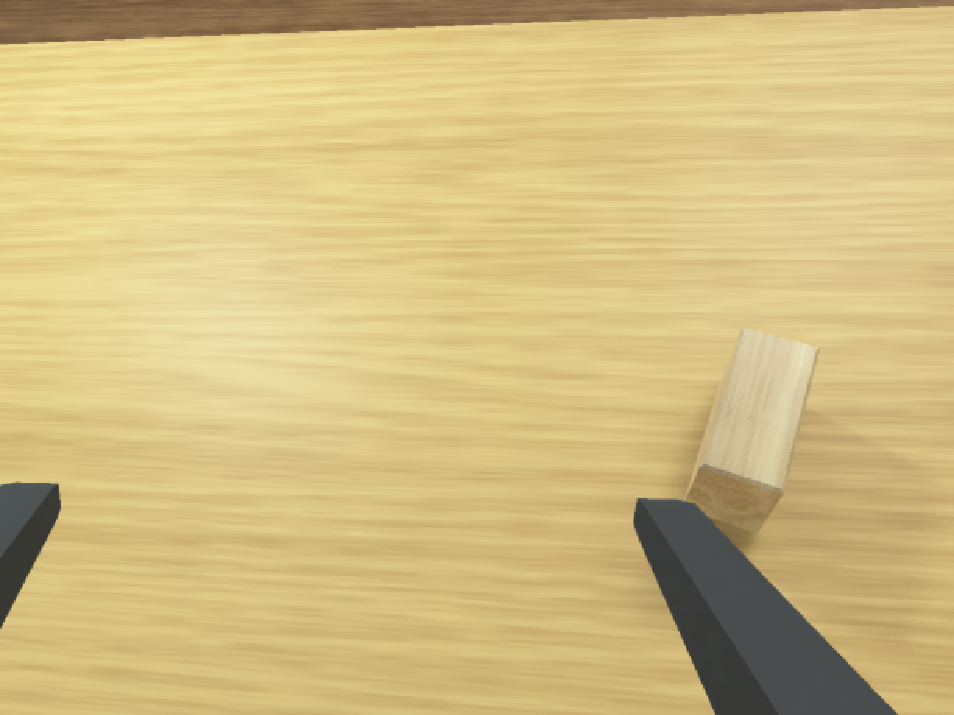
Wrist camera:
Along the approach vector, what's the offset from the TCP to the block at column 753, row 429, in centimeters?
22.5 centimeters

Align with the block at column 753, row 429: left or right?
Right

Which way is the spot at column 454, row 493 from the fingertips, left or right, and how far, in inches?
Right: 1.7 inches

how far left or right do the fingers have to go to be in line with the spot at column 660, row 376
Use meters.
Right: 0.143 meters

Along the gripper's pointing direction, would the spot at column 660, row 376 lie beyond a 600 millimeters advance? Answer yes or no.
No

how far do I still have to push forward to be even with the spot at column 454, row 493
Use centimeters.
26.4 centimeters

